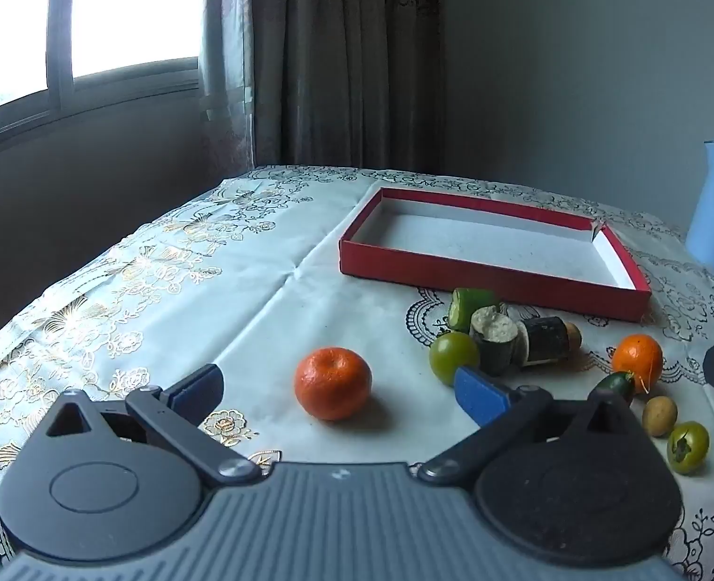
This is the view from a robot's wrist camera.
Prompt: what depth is the surface at [345, 390] at
Report lengths in centimeters.
Response: I'd estimate 19 cm.

Prompt: what depth is the surface at [343, 388] at
Report lengths in centimeters.
Response: I'd estimate 19 cm.

Prompt: what depth is the surface at [561, 255] at
Report lengths in centimeters.
Response: I'd estimate 38 cm.

